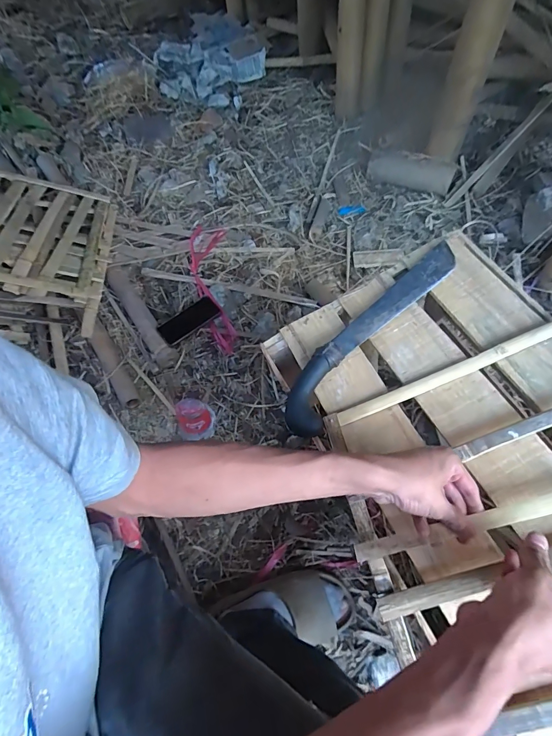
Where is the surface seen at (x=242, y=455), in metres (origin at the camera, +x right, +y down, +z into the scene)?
(-0.034, 0.088, 0.370)

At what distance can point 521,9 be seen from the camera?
1055mm

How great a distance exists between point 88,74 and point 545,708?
2.058m

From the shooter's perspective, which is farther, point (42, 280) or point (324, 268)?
point (324, 268)

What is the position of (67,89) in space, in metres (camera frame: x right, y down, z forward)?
(-0.803, -1.074, 1.421)

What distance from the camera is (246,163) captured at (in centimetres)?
126.6

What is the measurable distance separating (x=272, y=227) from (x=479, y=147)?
2.425 ft

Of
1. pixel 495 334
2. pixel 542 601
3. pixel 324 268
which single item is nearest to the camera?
pixel 542 601

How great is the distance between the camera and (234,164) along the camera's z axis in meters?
1.270

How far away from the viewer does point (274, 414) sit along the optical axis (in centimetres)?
85.1

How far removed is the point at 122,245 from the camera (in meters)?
1.011

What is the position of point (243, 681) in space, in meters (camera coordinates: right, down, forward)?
(-0.027, 0.266, 0.312)

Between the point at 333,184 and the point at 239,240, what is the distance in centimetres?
38.5

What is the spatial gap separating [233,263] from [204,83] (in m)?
0.949

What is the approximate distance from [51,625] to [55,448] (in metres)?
0.129

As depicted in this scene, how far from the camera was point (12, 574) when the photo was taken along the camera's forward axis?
231 mm

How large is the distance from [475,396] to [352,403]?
6.13 inches

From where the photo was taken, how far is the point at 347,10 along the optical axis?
108.9 centimetres

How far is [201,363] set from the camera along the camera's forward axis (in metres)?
0.930

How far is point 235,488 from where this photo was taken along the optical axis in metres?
0.362

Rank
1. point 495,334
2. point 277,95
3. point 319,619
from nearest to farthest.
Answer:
point 495,334
point 319,619
point 277,95

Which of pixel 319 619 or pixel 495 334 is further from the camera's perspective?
pixel 319 619

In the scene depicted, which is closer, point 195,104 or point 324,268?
point 324,268
